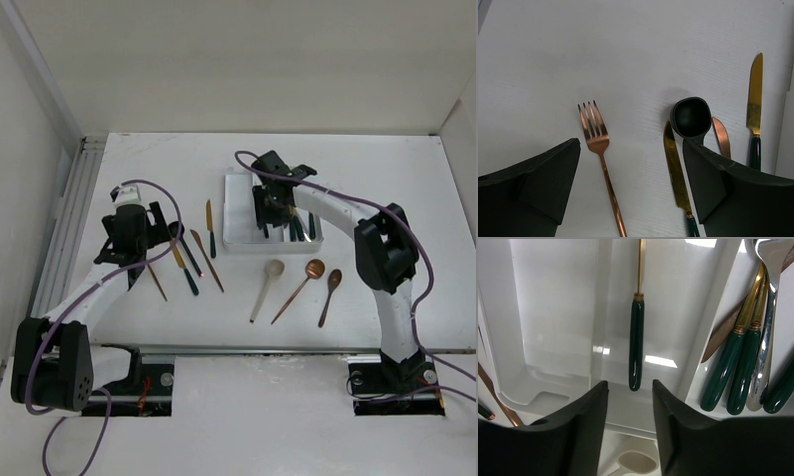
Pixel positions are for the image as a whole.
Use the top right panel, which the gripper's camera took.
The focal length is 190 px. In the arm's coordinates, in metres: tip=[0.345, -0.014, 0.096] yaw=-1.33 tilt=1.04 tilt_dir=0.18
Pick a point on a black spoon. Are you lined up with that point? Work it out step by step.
Black spoon: at (691, 117)
Going straight down, the gripper lands at: (625, 145)
Offset right in the picture: about 0.078 m
Offset up in the picture: about 0.032 m
Picture right, in the arm's axes = (cos(yaw), sin(yaw)) = (cos(-1.33), sin(-1.33)) = (0.238, -0.971)
Picture up, in the arm's axes = (-sin(yaw), cos(yaw)) = (0.971, 0.238)
Move = offset right * picture right + offset up * picture up = 0.078 * (0.238, -0.971) + 0.032 * (0.971, 0.238) = (0.050, -0.068) m
Goal = tip + move = (0.345, -0.014) + (0.050, -0.068) = (0.395, -0.082) m
Length of the move = sqrt(0.050^2 + (-0.068)^2) = 0.084 m
Lined up (within 0.02 m)? 0.084 >= 0.02, so no
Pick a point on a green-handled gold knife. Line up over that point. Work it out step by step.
Green-handled gold knife: at (755, 109)
Going straight down, the gripper lands at: (625, 145)
Offset right in the picture: about 0.171 m
Offset up in the picture: about 0.046 m
Picture right, in the arm's axes = (cos(yaw), sin(yaw)) = (cos(-1.33), sin(-1.33)) = (0.238, -0.971)
Picture up, in the arm's axes = (-sin(yaw), cos(yaw)) = (0.971, 0.238)
Move = offset right * picture right + offset up * picture up = 0.171 * (0.238, -0.971) + 0.046 * (0.971, 0.238) = (0.085, -0.155) m
Goal = tip + move = (0.345, -0.014) + (0.085, -0.155) = (0.430, -0.169) m
Length of the move = sqrt(0.085^2 + (-0.155)^2) = 0.177 m
Lined up before the move (within 0.02 m)? 0.177 >= 0.02, so no
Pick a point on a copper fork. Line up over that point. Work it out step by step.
Copper fork: at (599, 148)
Going straight down, the gripper lands at: (625, 145)
Offset right in the picture: about -0.031 m
Offset up in the picture: about -0.005 m
Picture right, in the arm's axes = (cos(yaw), sin(yaw)) = (cos(-1.33), sin(-1.33)) = (0.238, -0.971)
Picture up, in the arm's axes = (-sin(yaw), cos(yaw)) = (0.971, 0.238)
Move = offset right * picture right + offset up * picture up = -0.031 * (0.238, -0.971) + (-0.005) * (0.971, 0.238) = (-0.012, 0.029) m
Goal = tip + move = (0.345, -0.014) + (-0.012, 0.029) = (0.333, 0.015) m
Length of the move = sqrt((-0.012)^2 + 0.029^2) = 0.031 m
Lined up before the move (within 0.02 m)? 0.031 >= 0.02, so no
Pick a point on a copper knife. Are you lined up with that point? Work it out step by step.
Copper knife: at (721, 138)
Going straight down, the gripper lands at: (625, 145)
Offset right in the picture: about 0.121 m
Offset up in the picture: about 0.007 m
Picture right, in the arm's axes = (cos(yaw), sin(yaw)) = (cos(-1.33), sin(-1.33)) = (0.238, -0.971)
Picture up, in the arm's axes = (-sin(yaw), cos(yaw)) = (0.971, 0.238)
Move = offset right * picture right + offset up * picture up = 0.121 * (0.238, -0.971) + 0.007 * (0.971, 0.238) = (0.036, -0.116) m
Goal = tip + move = (0.345, -0.014) + (0.036, -0.116) = (0.381, -0.130) m
Length of the move = sqrt(0.036^2 + (-0.116)^2) = 0.121 m
Lined up (within 0.02 m)? 0.121 >= 0.02, so no
